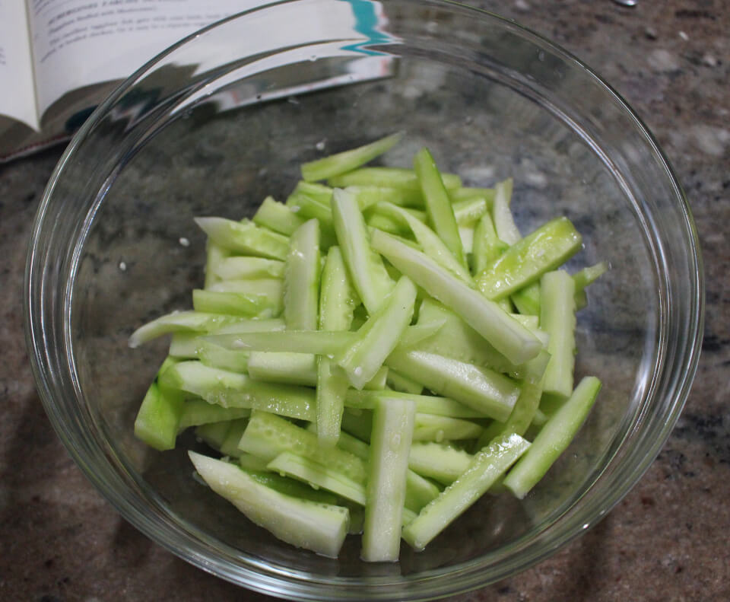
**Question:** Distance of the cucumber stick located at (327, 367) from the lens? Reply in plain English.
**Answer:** Estimated at 13.2 in.

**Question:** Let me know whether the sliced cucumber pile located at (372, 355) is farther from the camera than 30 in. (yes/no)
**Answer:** no

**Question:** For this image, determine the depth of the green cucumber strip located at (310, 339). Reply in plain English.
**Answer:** 13.1 in from the camera.

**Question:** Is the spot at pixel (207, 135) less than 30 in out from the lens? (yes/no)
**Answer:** yes

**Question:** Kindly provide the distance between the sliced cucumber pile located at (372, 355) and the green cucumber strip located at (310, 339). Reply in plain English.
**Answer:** Roughly 0.9 in.

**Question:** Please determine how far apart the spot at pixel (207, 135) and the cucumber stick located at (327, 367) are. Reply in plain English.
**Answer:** Around 5.4 in, point to point.

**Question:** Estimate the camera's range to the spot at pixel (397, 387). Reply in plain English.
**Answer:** 14.1 in or so.

